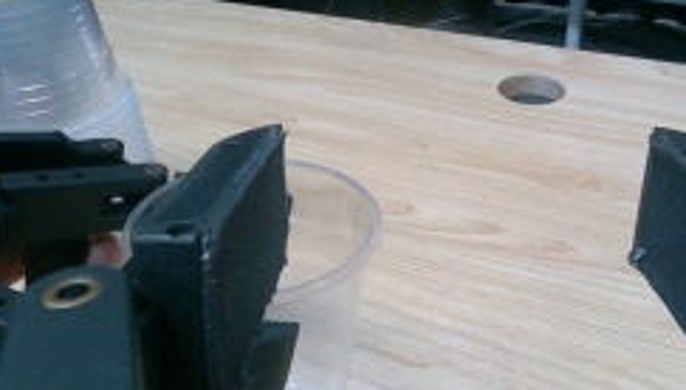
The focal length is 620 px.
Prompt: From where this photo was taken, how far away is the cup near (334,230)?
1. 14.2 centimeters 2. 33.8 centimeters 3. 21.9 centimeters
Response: 3

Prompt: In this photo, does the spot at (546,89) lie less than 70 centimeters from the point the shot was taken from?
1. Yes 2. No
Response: 1

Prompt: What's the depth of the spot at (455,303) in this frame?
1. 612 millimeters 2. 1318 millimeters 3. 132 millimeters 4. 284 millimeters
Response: 4

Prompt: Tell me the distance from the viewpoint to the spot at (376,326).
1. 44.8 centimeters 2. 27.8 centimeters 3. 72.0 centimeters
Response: 2

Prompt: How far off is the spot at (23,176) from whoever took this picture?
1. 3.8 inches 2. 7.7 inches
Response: 2

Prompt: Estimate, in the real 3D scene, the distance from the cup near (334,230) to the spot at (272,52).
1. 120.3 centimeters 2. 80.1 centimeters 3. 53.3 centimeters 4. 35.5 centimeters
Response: 4

